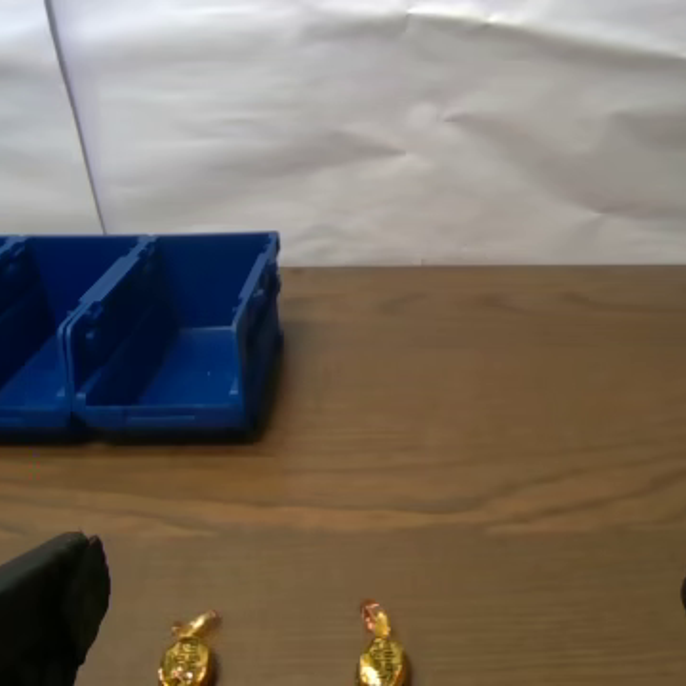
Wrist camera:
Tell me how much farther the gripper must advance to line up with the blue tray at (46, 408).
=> About 22.1 centimetres
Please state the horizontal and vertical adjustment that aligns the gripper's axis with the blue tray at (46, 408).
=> 20.9 centimetres to the left, 12.6 centimetres down
